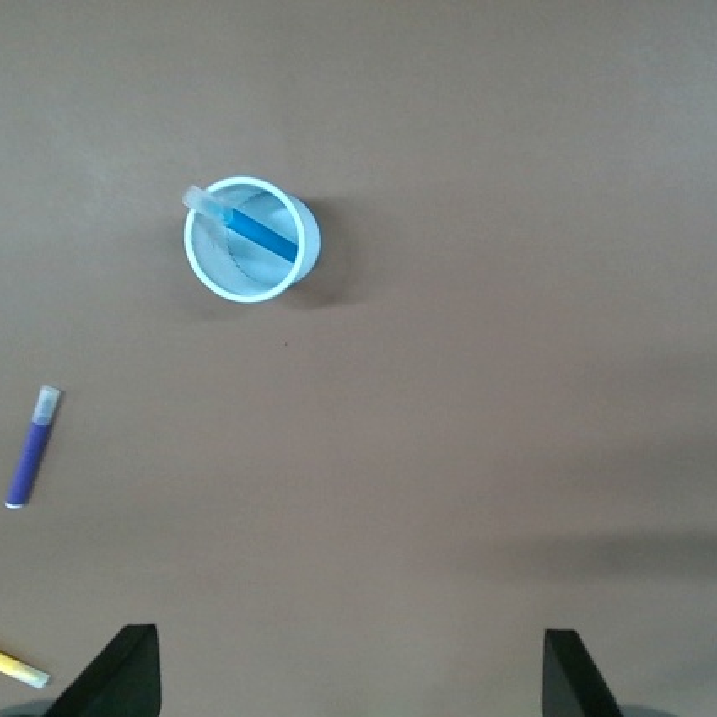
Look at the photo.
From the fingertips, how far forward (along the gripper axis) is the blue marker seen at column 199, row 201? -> 0.324 m in the pointing direction.
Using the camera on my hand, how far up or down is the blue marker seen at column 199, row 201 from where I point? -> The blue marker seen at column 199, row 201 is 0.171 m up.
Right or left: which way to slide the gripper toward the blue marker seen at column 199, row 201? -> Should be left.
